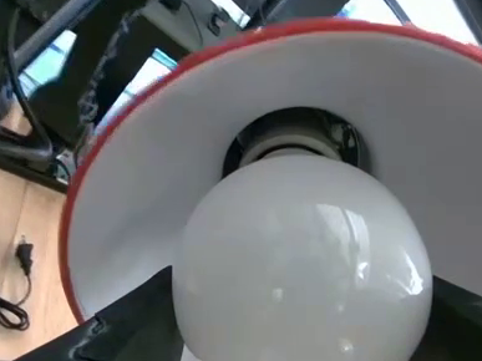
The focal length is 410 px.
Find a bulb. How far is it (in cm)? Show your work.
Position in the image: (303, 289)
Opposite edges: (178, 255), (427, 317)
Apparent span = √((427 - 178)² + (317 - 255)²) = 257 px
Physical span ≈ 5.3 cm
Distance = focal length × physical span / apparent span = 410 × 5.3 / 257 = 8.5 cm
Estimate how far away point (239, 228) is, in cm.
8.1
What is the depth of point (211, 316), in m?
0.080
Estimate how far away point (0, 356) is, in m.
0.436
